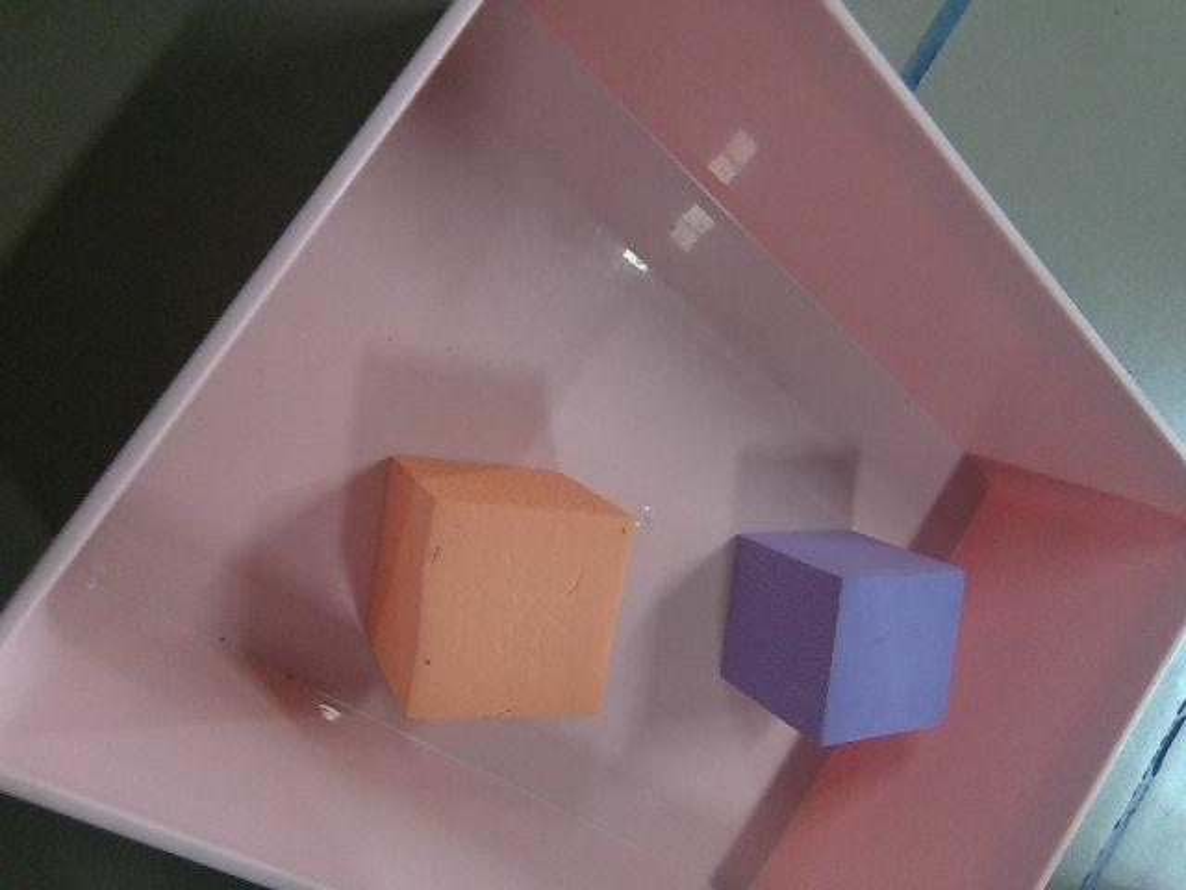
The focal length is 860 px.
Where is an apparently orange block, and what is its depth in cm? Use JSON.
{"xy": [501, 575], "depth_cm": 23.9}
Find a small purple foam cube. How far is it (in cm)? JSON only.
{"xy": [842, 625], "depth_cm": 29.3}
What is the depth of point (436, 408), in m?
0.285
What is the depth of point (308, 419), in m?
0.268
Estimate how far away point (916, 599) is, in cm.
30.6
